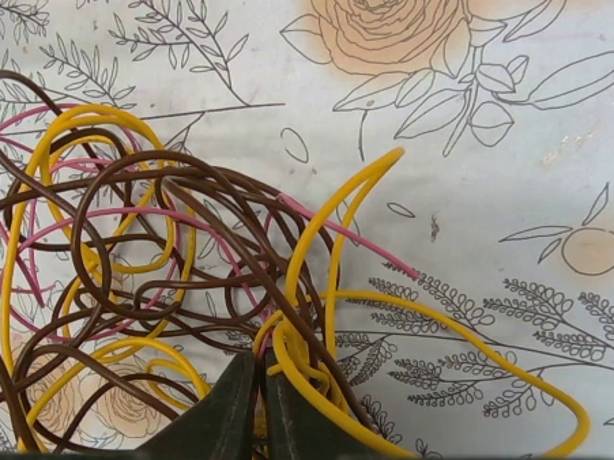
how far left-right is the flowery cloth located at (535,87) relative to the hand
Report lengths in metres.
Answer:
Roughly 0.060 metres to the right.
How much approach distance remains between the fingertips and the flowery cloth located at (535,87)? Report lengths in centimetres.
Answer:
2.8 centimetres more.
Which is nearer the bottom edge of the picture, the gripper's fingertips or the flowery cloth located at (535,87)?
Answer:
The gripper's fingertips are closer to the bottom edge than the flowery cloth located at (535,87).
